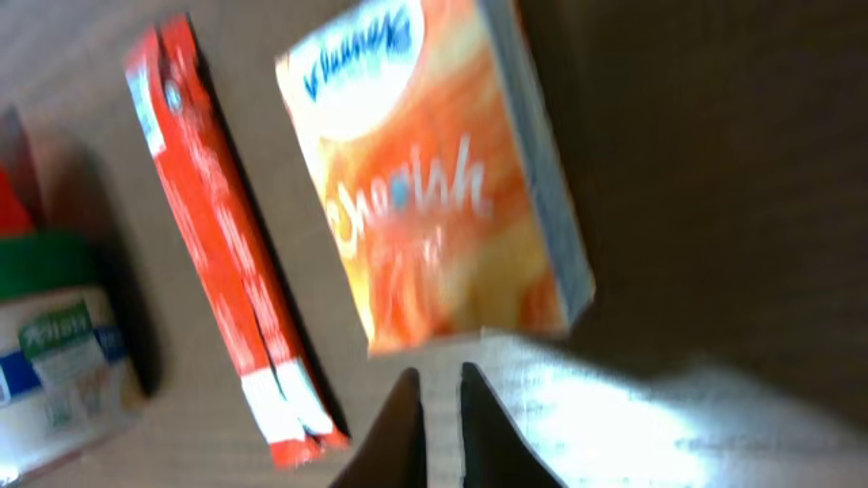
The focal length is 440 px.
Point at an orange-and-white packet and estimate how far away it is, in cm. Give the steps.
Position in the image: (185, 136)
Opposite edges: (147, 31), (311, 460)
Span in the image = √((311 − 147)² + (460 − 31)²) = 459 px
True span ≈ 15.6 cm
Distance from the camera = focal length × true span / span in the image = 440 × 15.6 / 459 = 15.0 cm
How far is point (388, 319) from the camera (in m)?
0.096
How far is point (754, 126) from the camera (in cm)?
8.4
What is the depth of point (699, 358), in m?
0.095
